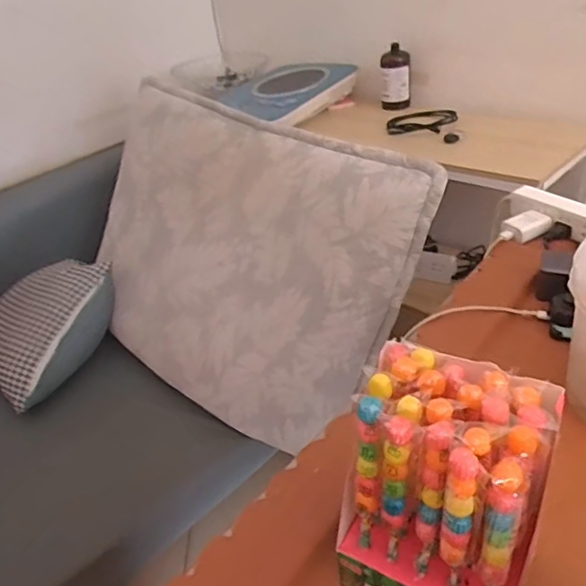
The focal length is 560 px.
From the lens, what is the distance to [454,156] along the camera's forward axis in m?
1.14

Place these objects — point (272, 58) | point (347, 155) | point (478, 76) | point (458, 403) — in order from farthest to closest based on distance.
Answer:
point (272, 58), point (478, 76), point (347, 155), point (458, 403)

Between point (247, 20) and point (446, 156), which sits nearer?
point (446, 156)

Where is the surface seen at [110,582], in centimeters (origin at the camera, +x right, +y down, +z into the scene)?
(-33.9, 54.0, 103.8)

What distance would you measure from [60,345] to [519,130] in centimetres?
111.8

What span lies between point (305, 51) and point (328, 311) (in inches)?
35.49

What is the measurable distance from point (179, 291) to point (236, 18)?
968 mm

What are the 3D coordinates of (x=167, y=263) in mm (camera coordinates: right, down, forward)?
(-275, -64, 1221)

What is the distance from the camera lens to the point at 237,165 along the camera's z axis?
1185 mm

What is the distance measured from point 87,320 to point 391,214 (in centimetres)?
74.9

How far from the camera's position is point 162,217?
1234 millimetres

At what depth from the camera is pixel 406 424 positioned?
1.162 feet

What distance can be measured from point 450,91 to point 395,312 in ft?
2.25

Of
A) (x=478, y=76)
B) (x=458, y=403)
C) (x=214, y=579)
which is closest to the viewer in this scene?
(x=458, y=403)

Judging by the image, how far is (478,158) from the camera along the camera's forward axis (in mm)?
1130

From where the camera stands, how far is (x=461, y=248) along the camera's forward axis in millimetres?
1585

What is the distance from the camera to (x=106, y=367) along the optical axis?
1283mm

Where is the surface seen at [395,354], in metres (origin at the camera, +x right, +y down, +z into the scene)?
(0.075, 0.045, 0.407)

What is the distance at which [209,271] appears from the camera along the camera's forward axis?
47.35 inches

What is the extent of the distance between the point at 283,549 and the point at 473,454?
0.777 feet

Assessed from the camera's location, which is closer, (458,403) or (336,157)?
(458,403)

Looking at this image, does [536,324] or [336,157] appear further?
[336,157]

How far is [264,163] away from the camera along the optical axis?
3.642 feet
